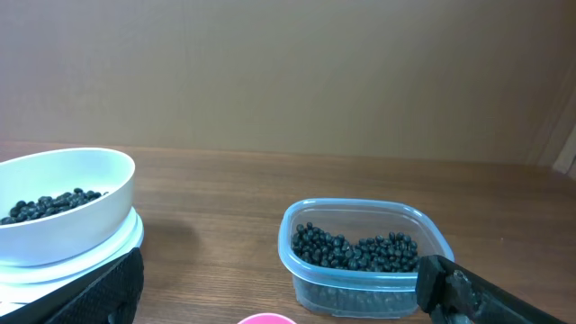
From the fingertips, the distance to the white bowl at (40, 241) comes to 27 cm.
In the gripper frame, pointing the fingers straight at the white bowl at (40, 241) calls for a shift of 22 cm to the left and 10 cm down.
